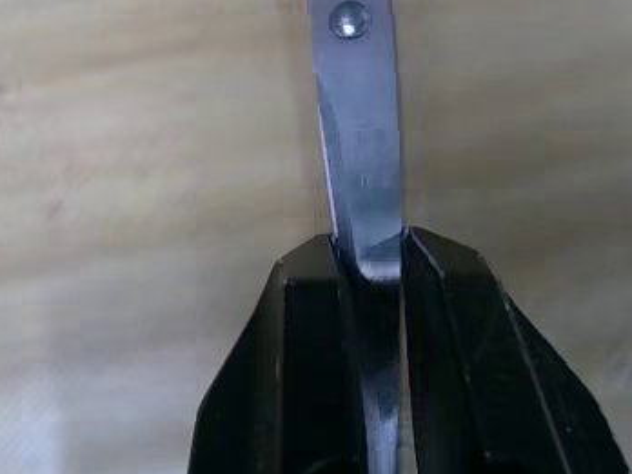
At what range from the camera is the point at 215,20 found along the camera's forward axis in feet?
0.36

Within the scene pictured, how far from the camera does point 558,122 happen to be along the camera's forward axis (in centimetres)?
11.2

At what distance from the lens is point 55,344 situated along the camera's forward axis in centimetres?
11.0

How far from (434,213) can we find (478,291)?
0.106ft

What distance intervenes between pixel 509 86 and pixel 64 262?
73 millimetres

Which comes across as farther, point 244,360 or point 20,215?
point 20,215

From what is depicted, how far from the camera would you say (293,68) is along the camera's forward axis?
0.361ft

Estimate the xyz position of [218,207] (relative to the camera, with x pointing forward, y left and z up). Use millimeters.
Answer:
(108, 15, 4)

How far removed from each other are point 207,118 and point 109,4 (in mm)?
25

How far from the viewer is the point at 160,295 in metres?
0.11

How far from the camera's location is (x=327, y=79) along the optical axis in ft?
0.33

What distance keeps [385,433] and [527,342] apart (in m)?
0.03

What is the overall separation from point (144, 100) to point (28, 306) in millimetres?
36

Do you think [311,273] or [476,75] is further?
[476,75]

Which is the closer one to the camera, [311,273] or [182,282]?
[311,273]

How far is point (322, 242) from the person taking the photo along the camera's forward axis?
9.2 centimetres

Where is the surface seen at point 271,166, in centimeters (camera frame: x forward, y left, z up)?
(10.9, 0.7, 1.1)

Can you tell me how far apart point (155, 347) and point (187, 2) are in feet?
0.17

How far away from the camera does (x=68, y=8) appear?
0.369 feet

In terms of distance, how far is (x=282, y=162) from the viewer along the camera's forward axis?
0.359ft

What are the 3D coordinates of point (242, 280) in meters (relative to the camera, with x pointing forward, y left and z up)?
(0.109, 0.011, -0.007)
